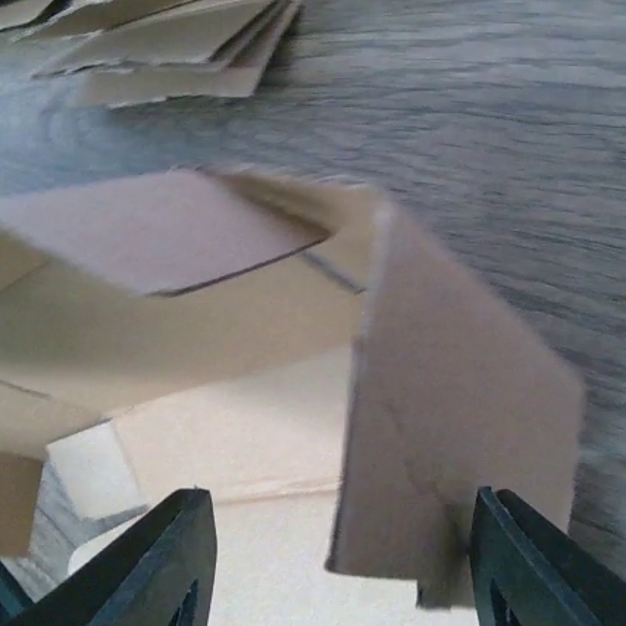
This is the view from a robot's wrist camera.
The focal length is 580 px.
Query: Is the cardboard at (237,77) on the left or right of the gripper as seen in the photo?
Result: My answer: left.
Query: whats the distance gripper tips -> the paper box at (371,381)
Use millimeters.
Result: roughly 25 millimeters
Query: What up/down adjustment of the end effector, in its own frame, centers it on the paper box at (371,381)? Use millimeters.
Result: You'd move 24 millimeters up.
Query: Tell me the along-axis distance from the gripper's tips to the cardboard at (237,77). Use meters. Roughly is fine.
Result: Something like 0.23 meters.
